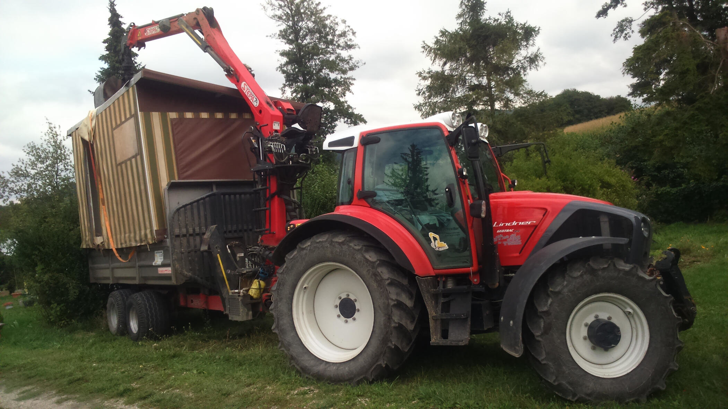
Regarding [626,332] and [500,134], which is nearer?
[626,332]

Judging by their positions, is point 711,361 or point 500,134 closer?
point 711,361

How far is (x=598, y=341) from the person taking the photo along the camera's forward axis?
3893mm

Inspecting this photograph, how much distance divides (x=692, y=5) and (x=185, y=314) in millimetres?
21835

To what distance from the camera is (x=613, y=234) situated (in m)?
4.28

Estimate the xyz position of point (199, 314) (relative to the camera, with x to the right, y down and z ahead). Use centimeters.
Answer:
(-318, 214, 977)

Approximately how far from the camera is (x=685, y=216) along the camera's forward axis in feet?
65.8

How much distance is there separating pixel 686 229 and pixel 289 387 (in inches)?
677

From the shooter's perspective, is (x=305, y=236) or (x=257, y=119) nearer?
(x=305, y=236)

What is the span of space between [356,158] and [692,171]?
14239mm

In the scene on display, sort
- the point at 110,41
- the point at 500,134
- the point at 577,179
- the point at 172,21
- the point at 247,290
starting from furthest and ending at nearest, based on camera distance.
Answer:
the point at 110,41 > the point at 500,134 > the point at 577,179 > the point at 172,21 > the point at 247,290

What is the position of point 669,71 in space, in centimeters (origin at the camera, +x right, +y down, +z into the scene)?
(865, -376, 1429)

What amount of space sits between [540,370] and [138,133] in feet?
19.3

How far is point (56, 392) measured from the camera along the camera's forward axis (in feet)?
17.7

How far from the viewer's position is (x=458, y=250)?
4441mm

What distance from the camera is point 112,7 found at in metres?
25.0

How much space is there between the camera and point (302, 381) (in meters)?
4.84

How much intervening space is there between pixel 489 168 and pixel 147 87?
4.82 metres

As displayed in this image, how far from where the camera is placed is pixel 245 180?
302 inches

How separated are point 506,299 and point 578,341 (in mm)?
642

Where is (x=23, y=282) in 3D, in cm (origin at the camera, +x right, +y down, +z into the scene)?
(-690, 158, 1025)

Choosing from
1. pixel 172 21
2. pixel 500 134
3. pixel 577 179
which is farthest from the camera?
pixel 500 134

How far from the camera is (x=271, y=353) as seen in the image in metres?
6.00
